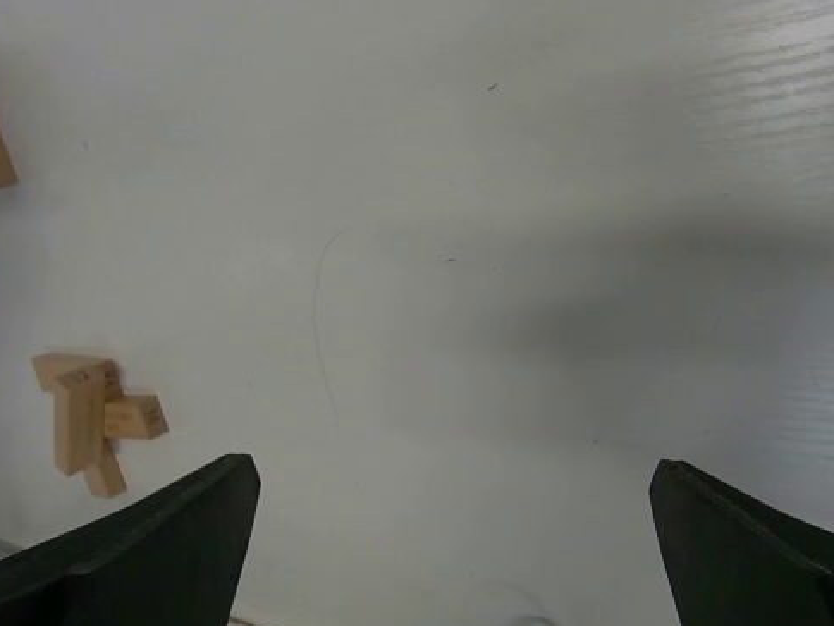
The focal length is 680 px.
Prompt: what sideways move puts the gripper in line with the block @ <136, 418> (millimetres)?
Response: Best guess: 194 mm left.

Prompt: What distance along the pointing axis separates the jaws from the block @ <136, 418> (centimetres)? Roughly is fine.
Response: About 17 cm.

